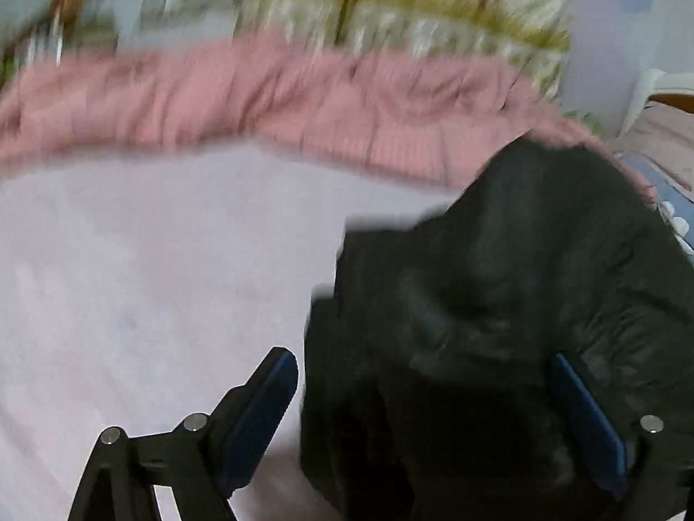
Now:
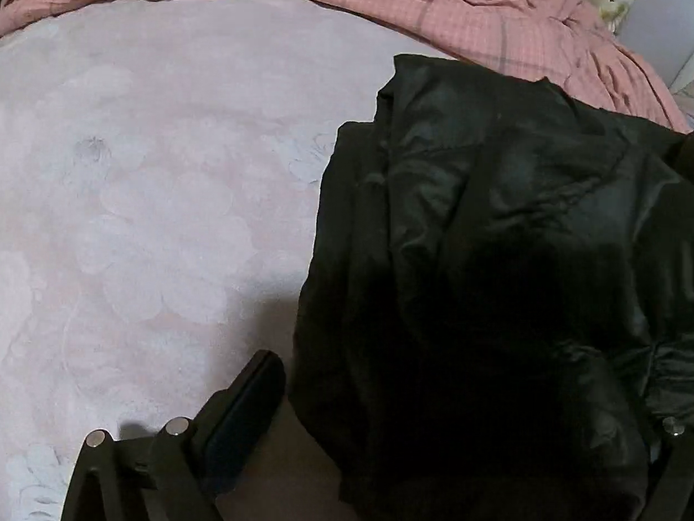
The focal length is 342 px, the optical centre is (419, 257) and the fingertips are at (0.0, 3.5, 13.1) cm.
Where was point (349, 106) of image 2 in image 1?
[320, 264]
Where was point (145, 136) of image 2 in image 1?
[167, 309]
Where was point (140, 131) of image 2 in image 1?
[162, 305]
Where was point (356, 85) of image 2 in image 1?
[323, 240]
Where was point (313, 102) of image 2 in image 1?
[292, 266]
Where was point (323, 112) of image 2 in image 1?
[301, 275]
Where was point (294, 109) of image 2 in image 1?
[279, 275]
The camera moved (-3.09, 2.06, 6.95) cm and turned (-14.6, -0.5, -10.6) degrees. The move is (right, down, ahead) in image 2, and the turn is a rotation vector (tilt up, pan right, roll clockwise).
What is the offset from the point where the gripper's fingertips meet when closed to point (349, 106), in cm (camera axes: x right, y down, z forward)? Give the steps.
Same point in image 1: (320, 264)
Lens distortion: too large to triangulate
Depth by eye ≈ 22.7 cm
Right of the camera ≈ -5.1 cm
Down from the camera ≈ -11.0 cm
Offset = (right, down, depth) - fingertips = (-5.1, -11.0, 22.7) - (0.0, 3.5, 13.1) = (-5.1, -14.5, 9.6) cm
Would the fingertips close on that exact spot? no
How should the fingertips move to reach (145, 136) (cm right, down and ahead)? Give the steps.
Same point in image 1: (167, 309)
Lens distortion: too large to triangulate
Depth by eye ≈ 14.0 cm
Right of the camera ≈ -15.8 cm
Down from the camera ≈ -7.0 cm
Offset = (right, down, depth) - fingertips = (-15.8, -7.0, 14.0) - (0.0, 3.5, 13.1) = (-15.8, -10.5, 0.9) cm
Would the fingertips close on that exact spot? no
